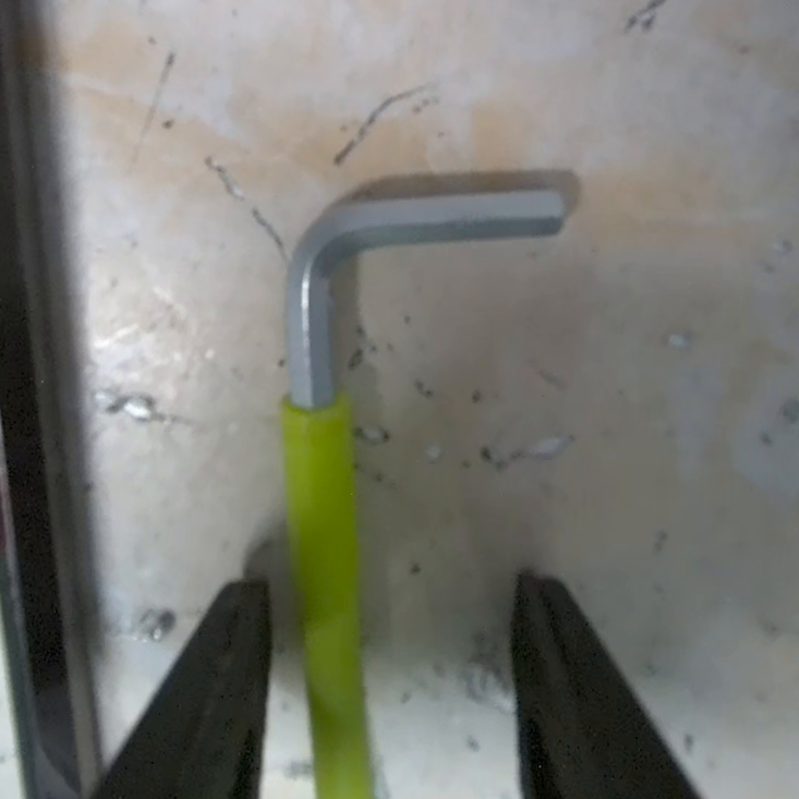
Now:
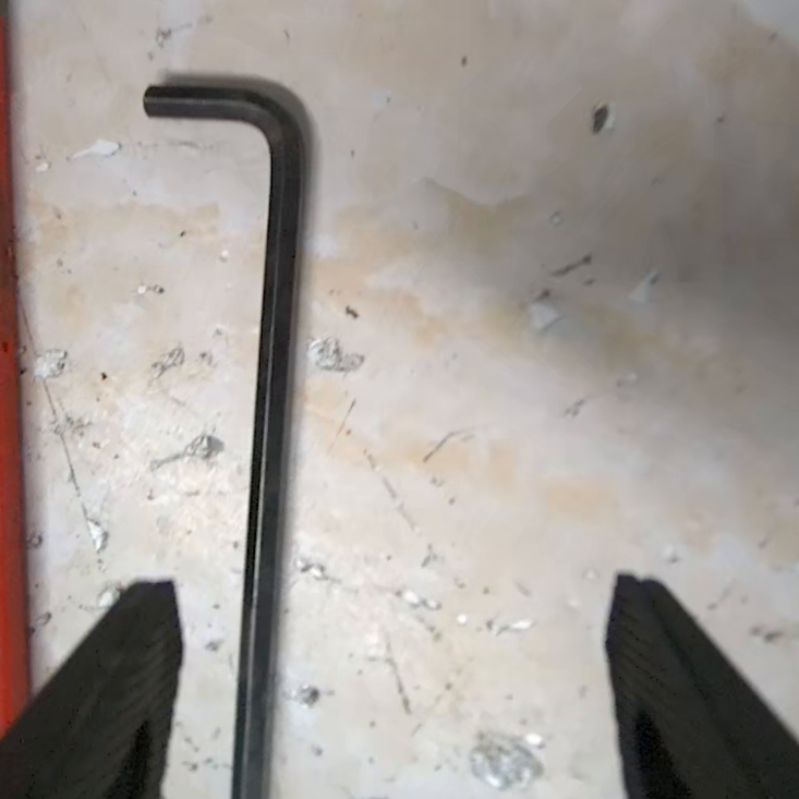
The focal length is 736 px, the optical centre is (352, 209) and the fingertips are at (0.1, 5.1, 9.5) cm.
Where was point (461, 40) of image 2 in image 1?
out of view
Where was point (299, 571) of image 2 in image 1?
[104, 412]
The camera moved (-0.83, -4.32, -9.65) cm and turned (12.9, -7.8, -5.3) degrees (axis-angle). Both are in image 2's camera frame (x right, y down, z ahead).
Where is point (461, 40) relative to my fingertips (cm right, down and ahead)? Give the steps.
In image 1: out of view, so can't triangulate
Depth by eye ≈ 18.0 cm
Right of the camera ≈ 2.7 cm
Down from the camera ≈ -3.9 cm
Offset = (right, down, depth) - fingertips = (2.7, -3.9, 18.0) - (0.1, 5.1, 9.5) = (2.6, -9.0, 8.5) cm
If I closed now, would that point be between the fingertips? no
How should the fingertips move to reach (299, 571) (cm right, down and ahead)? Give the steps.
In image 1: (104, 412)
Lens distortion: small
With the camera's turn undone = (104, 412) rotated by (-12.9, 7.8, 5.3) degrees = (169, 572)
Disparity in x = 169 - 299 = -130 px
Pixels from centre = 169 - 352 = -183 px
Depth = (focal length × move right - pixels from centre × move ahead) / disparity = (736 × (-0.83) - (-183) × (-9.65)) / (-130) = (-610.88 - 1765.95) / (-130) = -2376.83 / (-130) = 18.3 cm
Right of the camera ≈ -1.3 cm
Down from the camera ≈ 8.4 cm
Offset = (right, down, depth) - fingertips = (-1.3, 8.4, 18.3) - (0.1, 5.1, 9.5) = (-1.4, 3.3, 8.8) cm
If I closed now, would that point be between the fingertips? no
